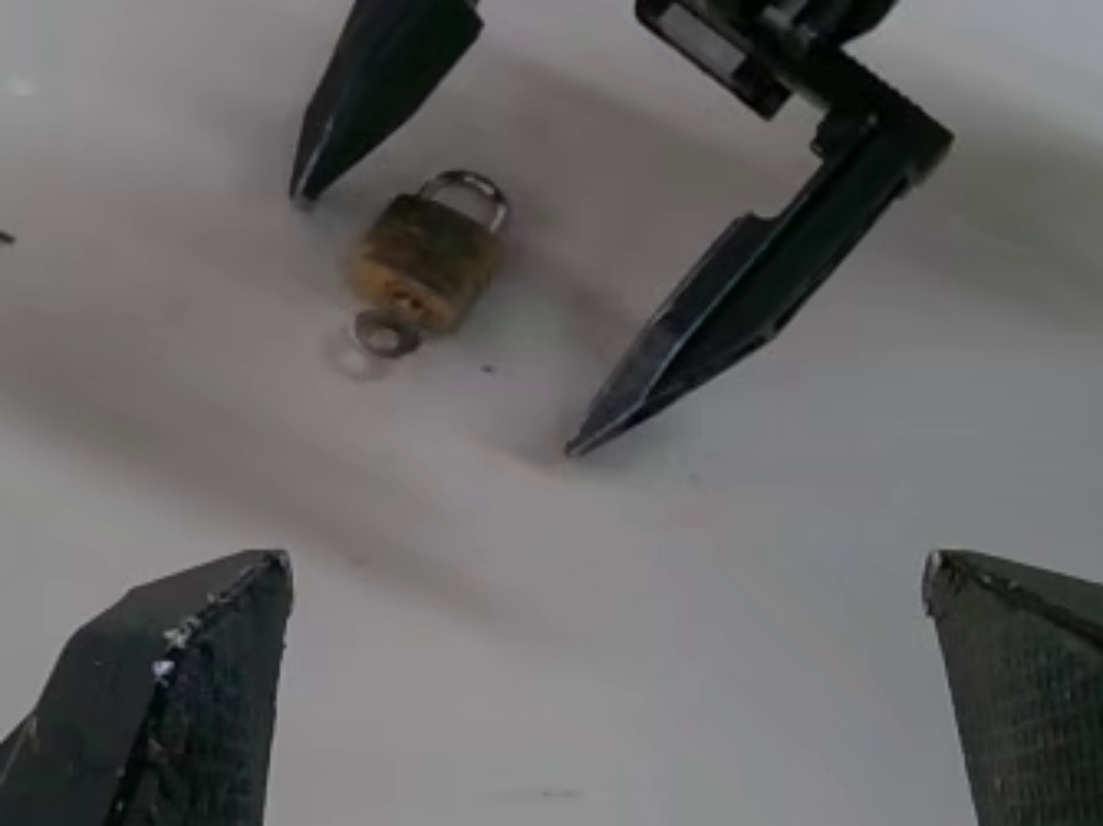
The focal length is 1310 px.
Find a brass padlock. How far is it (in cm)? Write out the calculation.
Position in the image: (419, 268)
Endpoints: (384, 212), (486, 285)
Apparent span = √((486 − 384)² + (285 − 212)²) = 125 px
Real span ≈ 2.3 cm
Distance = focal length × real span / apparent span = 1310 × 2.3 / 125 = 24.1 cm
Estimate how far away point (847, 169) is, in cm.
21.2
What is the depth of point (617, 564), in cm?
21.9
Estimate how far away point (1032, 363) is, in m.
0.28
